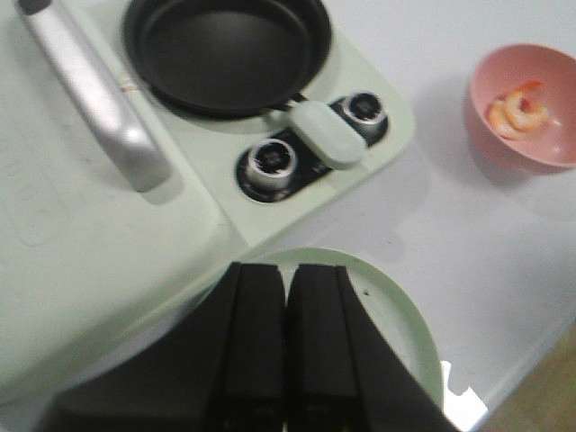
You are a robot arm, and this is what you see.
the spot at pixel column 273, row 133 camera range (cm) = 33.8
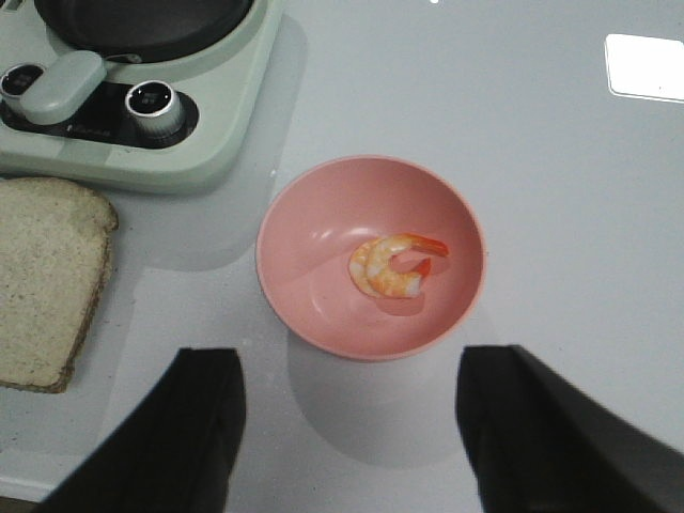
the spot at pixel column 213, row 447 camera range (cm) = 8.8
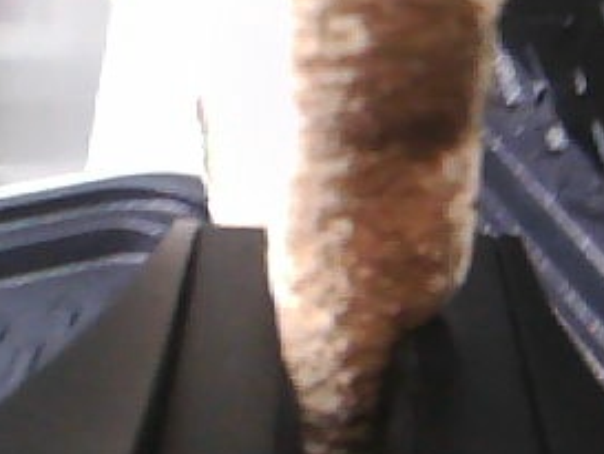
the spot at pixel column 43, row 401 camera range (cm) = 8.3
